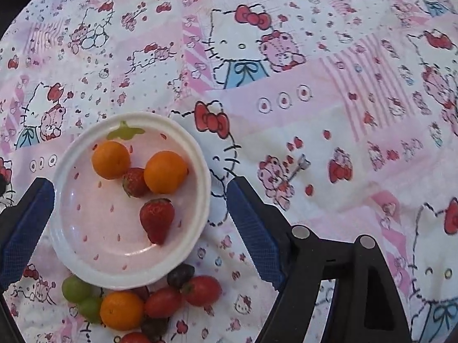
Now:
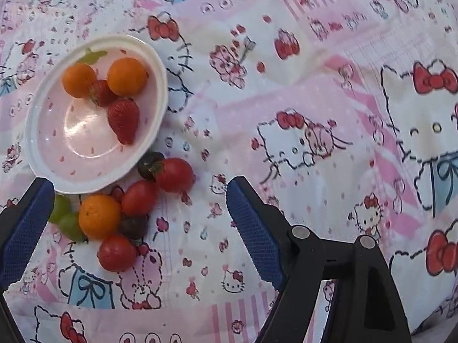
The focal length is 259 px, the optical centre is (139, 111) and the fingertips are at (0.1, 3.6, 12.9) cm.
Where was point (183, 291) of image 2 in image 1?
out of view
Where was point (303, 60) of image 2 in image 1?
[352, 188]
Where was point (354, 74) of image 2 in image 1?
[395, 211]
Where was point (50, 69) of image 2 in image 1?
[79, 135]
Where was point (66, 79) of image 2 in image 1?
[97, 158]
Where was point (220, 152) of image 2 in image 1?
[251, 277]
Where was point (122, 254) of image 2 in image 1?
out of view
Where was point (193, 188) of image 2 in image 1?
[217, 301]
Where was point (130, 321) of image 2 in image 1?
out of view
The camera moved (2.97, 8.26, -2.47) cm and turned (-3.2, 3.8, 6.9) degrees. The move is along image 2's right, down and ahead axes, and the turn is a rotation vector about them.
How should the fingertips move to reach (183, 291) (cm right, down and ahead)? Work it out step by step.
Same point in image 1: out of view, so can't triangulate
Estimated depth ≈ 16.2 cm
Right of the camera ≈ 3.4 cm
Down from the camera ≈ 13.9 cm
Offset = (right, down, depth) - fingertips = (3.4, 13.9, 16.2) - (0.1, 3.6, 12.9) = (3.3, 10.3, 3.3) cm
Between the fingers? no
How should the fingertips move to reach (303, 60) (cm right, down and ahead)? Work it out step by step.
Same point in image 1: (352, 188)
Lens distortion: too large to triangulate
Estimated depth ≈ 19.7 cm
Right of the camera ≈ 14.8 cm
Down from the camera ≈ -4.6 cm
Offset = (right, down, depth) - fingertips = (14.8, -4.6, 19.7) - (0.1, 3.6, 12.9) = (14.7, -8.2, 6.8) cm
Between the fingers? no
